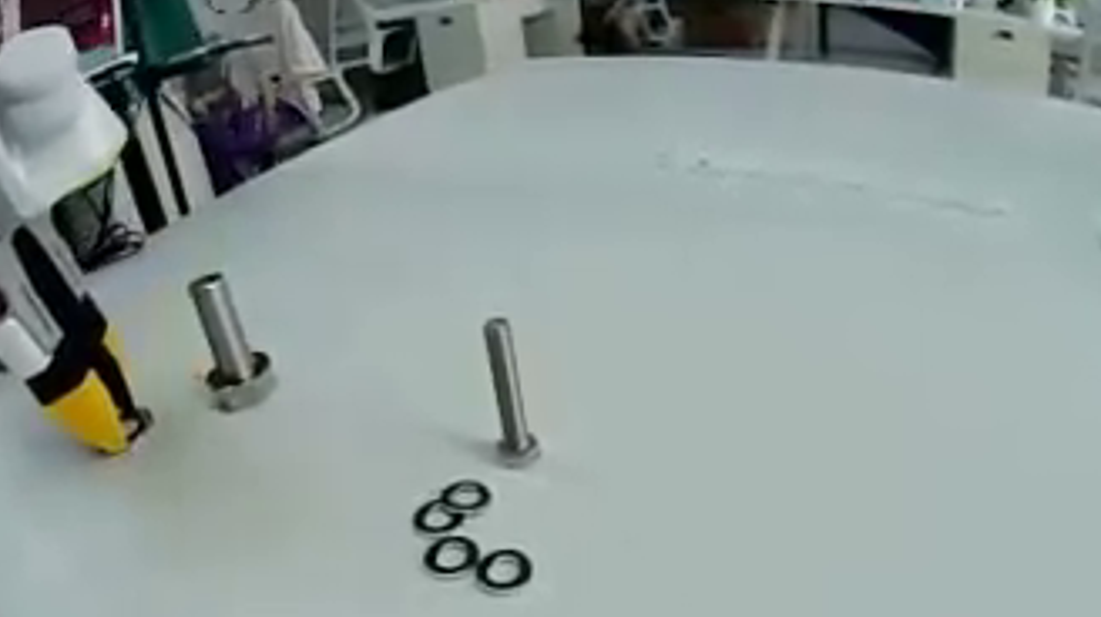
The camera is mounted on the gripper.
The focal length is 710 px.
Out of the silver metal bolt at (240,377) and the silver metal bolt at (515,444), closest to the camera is the silver metal bolt at (515,444).
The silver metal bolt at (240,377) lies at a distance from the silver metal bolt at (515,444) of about 15.3cm.
